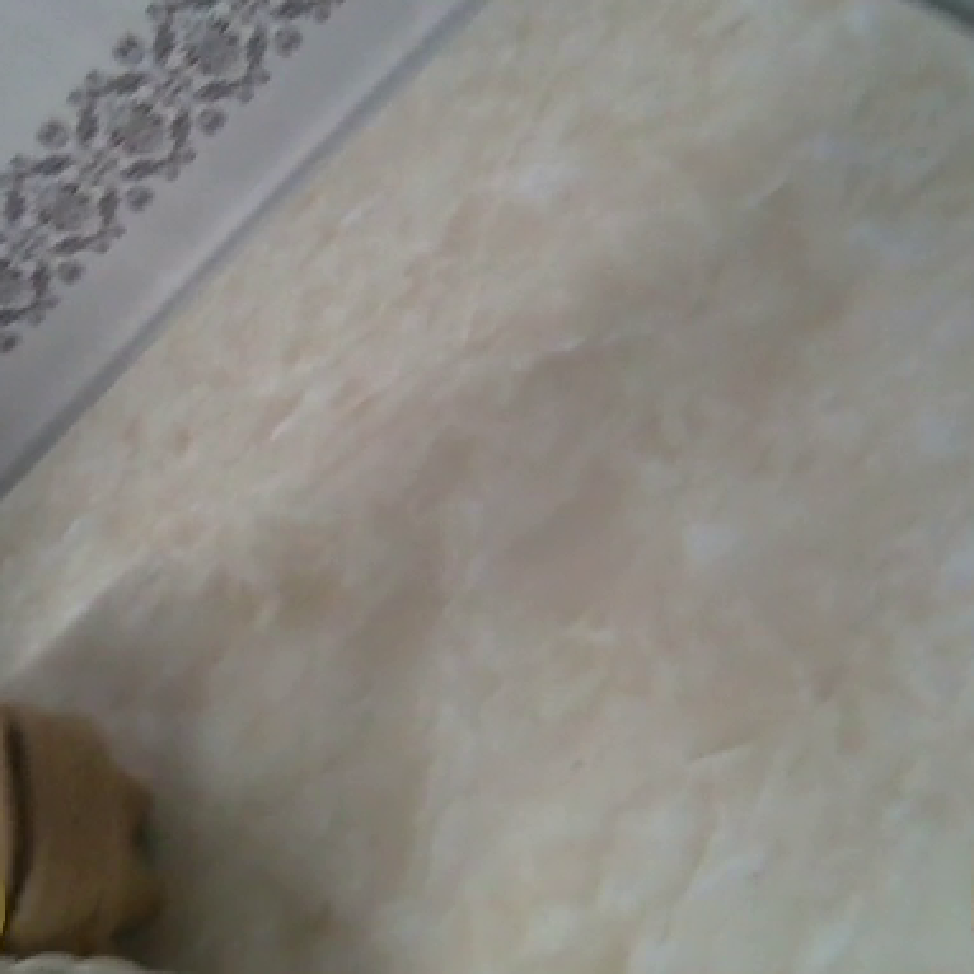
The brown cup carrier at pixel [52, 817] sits 0.319 m from the gripper's fingertips.
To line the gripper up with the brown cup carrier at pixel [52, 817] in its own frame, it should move 0.155 m left and 0.192 m down.
